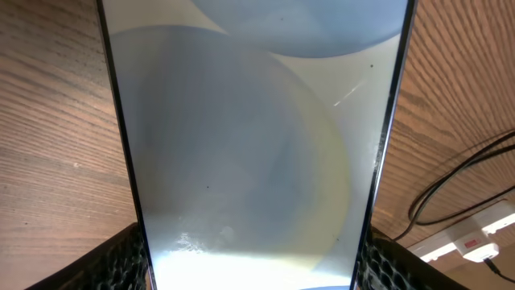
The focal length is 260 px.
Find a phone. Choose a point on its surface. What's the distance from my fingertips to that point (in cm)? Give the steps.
Where the fingertips would meet: pixel (255, 238), depth ≈ 9.5 cm
Phone: pixel (257, 145), depth ≈ 7.5 cm
Ahead = object depth − fingertip depth = 7.5 − 9.5 = -2.0 cm
Right of the fingertips ≈ 0.1 cm
Down from the fingertips ≈ -3.4 cm
Straight-line distance = √(ahead² + right² + down²) = √((-2.0)² + 0.1² + (-3.4)²) = 3.9 cm
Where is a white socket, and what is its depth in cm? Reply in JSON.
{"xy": [475, 238], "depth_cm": 42.1}
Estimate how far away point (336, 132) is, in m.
0.072
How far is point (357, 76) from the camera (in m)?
0.066
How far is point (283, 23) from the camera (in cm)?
6.2
